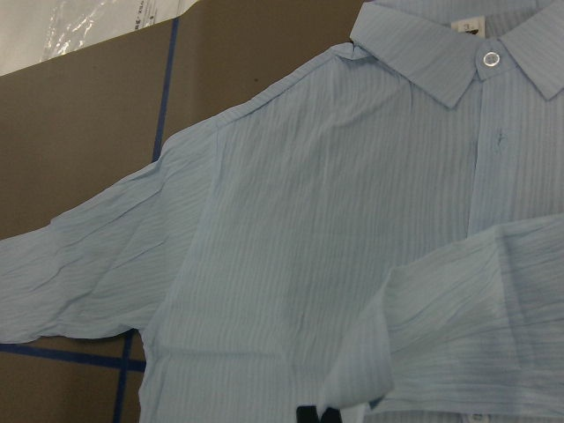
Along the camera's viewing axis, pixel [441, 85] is 12.9 in out.
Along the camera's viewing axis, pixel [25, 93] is 23.3 in out.
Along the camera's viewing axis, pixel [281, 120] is 15.2 in out.
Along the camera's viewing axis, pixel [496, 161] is 11.6 in out.
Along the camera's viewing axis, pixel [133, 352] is 15.2 in out.
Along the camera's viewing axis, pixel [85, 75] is 21.3 in out.
